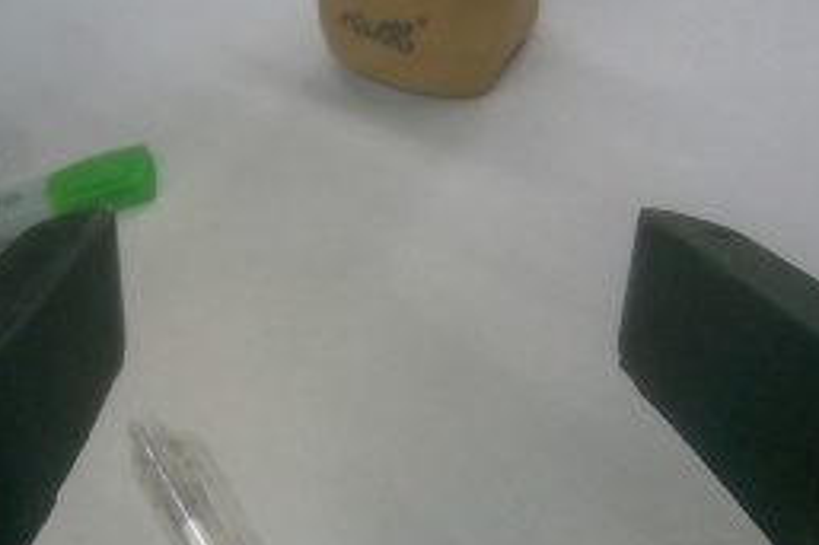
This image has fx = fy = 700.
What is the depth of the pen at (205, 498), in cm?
19.1
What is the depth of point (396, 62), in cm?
26.1
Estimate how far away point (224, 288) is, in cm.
23.8
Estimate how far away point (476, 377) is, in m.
0.194
